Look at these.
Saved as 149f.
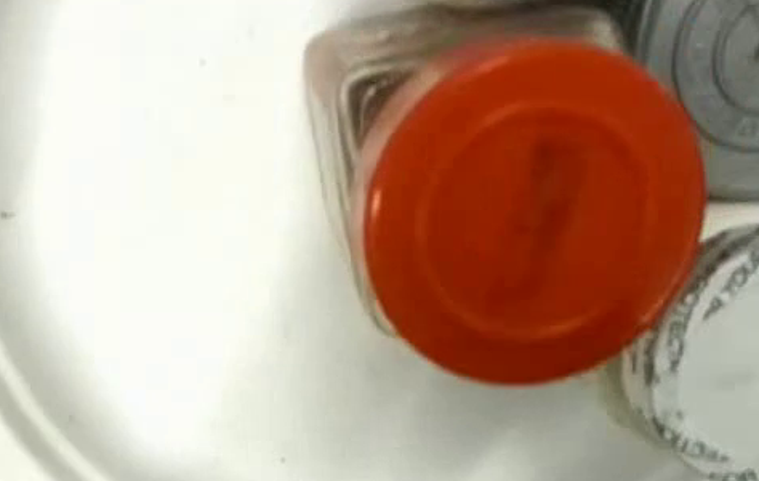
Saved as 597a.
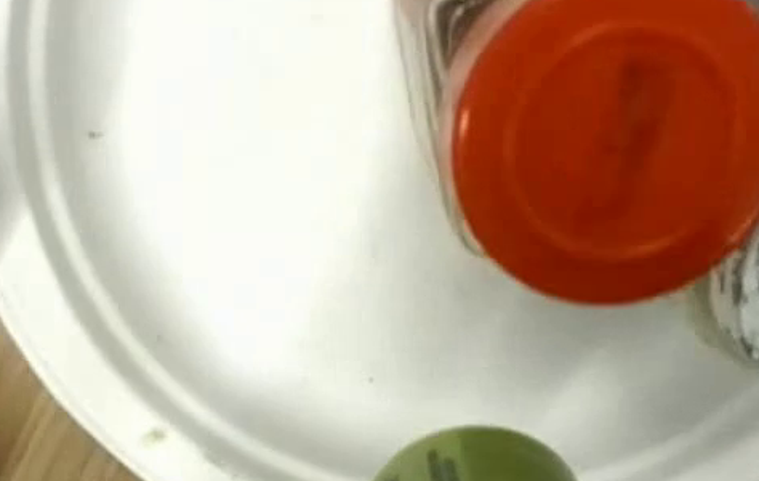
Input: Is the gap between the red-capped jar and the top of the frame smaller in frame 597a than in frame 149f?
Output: yes
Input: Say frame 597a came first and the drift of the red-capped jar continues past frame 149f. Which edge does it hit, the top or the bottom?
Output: the bottom
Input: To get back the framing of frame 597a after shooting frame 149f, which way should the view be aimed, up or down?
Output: down
